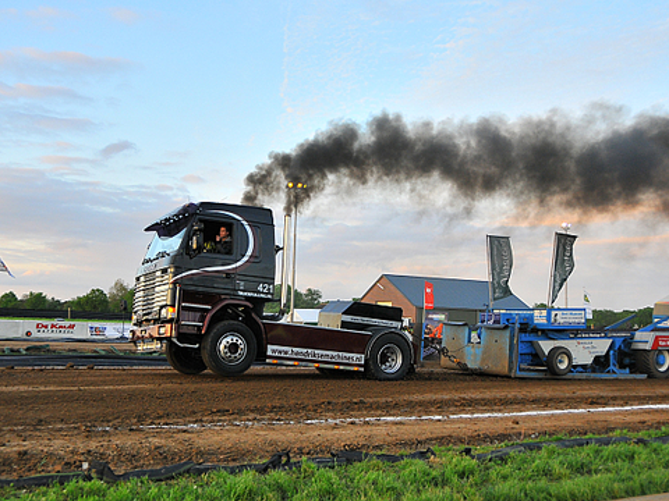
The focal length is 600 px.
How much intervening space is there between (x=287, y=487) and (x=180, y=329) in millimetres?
7558

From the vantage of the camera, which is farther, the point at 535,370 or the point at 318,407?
the point at 535,370

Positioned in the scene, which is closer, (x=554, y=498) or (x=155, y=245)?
(x=554, y=498)

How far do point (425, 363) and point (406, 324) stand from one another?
721 cm

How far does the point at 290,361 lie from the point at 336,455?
740cm

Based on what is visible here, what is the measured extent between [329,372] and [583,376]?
7120 mm

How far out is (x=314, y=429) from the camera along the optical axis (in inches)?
277

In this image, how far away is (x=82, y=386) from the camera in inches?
398

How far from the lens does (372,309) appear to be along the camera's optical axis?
13.9 m

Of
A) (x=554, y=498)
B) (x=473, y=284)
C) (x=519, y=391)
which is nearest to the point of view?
(x=554, y=498)

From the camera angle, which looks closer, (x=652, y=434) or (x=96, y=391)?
(x=652, y=434)

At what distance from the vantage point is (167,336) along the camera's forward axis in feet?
37.2

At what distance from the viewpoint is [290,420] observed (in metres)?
7.59

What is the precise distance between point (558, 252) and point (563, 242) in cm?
40

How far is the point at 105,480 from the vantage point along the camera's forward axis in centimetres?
417

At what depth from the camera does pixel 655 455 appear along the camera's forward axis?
578 centimetres

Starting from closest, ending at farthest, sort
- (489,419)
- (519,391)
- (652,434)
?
1. (652,434)
2. (489,419)
3. (519,391)

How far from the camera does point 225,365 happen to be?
38.3ft

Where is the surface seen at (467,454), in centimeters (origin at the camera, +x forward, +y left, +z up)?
(553, -121, -187)

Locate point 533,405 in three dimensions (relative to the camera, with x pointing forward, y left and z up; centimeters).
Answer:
(1009, -330, -259)

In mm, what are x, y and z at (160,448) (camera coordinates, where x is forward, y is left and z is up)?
(5528, 1628, -1865)

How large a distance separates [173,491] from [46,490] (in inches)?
33.6

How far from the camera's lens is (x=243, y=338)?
39.0ft
